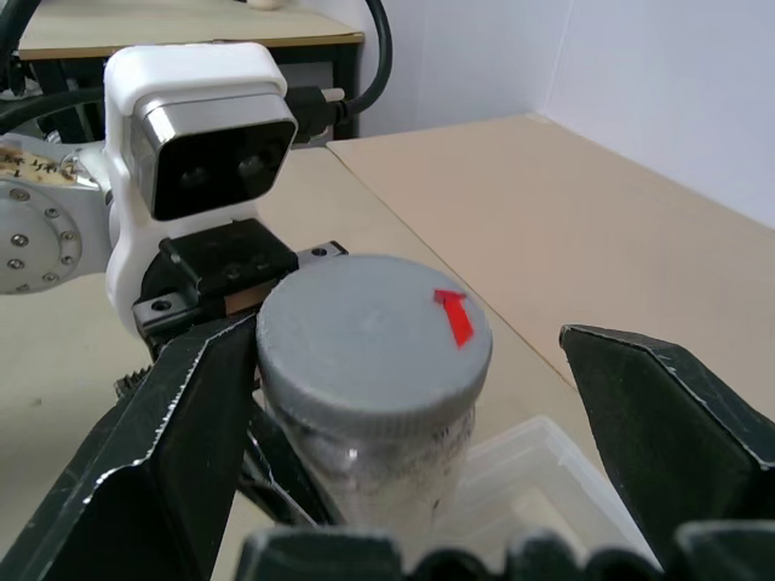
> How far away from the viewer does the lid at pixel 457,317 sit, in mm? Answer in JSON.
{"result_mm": 100}
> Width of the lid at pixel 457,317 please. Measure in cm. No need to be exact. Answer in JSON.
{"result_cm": 5}
